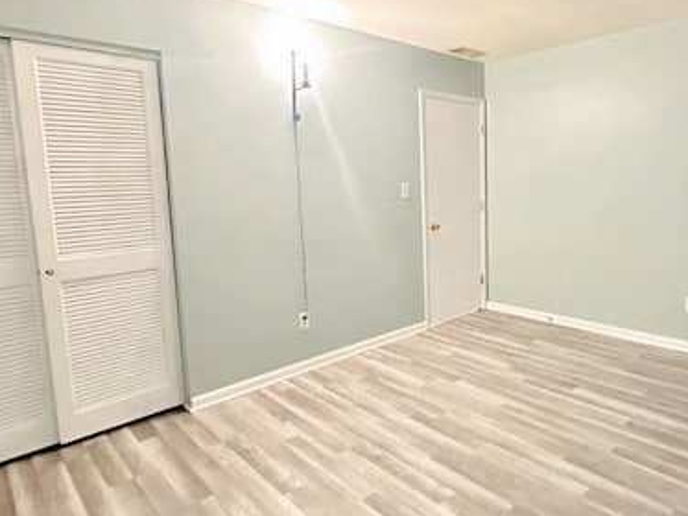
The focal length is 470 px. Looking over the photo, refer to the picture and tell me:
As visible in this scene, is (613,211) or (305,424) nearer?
(305,424)

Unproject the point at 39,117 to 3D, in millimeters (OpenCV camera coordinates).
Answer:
(-1415, -686, 2490)

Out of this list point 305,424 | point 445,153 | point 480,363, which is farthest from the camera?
point 445,153

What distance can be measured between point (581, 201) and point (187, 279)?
9.92 ft

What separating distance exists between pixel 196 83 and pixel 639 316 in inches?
139

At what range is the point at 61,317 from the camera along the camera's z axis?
2.66 m

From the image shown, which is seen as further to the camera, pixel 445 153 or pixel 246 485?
pixel 445 153

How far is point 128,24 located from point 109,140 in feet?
2.00

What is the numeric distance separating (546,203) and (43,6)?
358 cm

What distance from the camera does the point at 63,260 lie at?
103 inches

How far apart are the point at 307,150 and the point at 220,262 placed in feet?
3.07

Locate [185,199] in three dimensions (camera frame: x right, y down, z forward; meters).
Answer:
(-0.87, -0.34, 2.85)

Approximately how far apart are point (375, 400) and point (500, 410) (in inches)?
29.8

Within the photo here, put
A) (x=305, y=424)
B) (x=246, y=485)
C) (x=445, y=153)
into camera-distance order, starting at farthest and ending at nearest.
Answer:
1. (x=445, y=153)
2. (x=305, y=424)
3. (x=246, y=485)

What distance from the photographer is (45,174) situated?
2.52 meters

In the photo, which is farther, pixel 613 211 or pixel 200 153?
pixel 613 211

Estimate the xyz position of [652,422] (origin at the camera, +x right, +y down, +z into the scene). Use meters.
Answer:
(1.67, 0.90, 2.32)

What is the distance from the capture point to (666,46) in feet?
9.59

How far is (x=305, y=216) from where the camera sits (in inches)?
130

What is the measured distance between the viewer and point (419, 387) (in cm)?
302

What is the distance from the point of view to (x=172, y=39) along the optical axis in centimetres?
271

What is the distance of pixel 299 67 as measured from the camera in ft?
10.3

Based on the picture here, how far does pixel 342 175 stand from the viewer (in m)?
3.43
